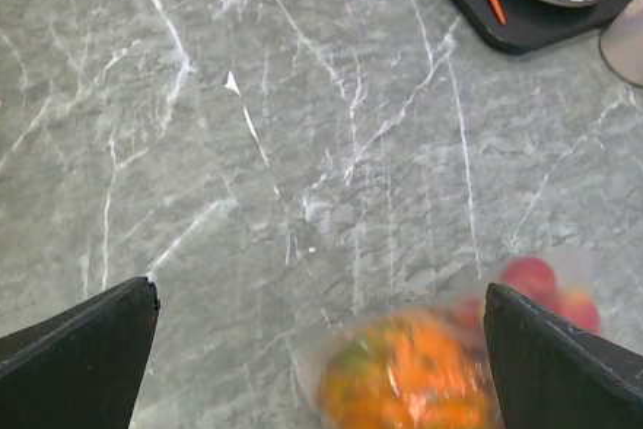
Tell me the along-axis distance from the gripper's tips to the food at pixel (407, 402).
0.040m

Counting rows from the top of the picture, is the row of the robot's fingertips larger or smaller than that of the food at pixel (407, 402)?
smaller

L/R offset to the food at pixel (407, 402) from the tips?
0.040m to the right

